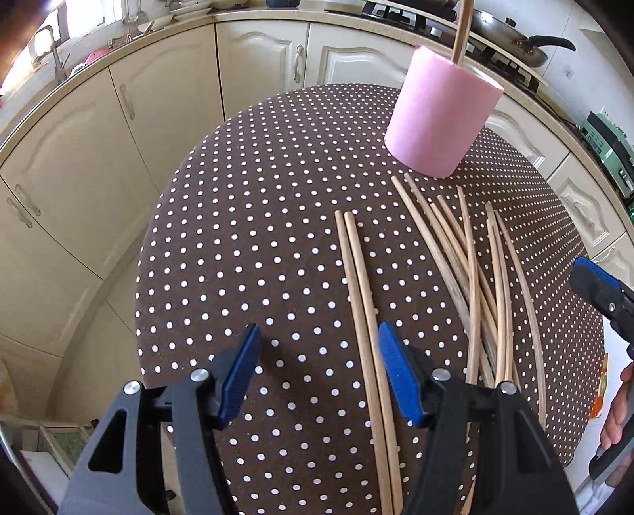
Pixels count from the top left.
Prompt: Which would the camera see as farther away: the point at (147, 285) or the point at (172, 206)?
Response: The point at (172, 206) lies farther out.

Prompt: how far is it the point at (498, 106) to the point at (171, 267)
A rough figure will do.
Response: Close to 0.74 m.

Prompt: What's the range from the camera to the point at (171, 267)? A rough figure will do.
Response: The point at (171, 267) sits about 0.14 m away.

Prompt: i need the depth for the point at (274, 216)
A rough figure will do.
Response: I'd estimate 0.16 m.

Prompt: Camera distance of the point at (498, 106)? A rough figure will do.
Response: It's roughly 0.40 m from the lens.

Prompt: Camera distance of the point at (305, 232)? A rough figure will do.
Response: About 0.16 m from the camera.

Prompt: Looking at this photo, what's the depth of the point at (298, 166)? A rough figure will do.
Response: 0.19 m, roughly.

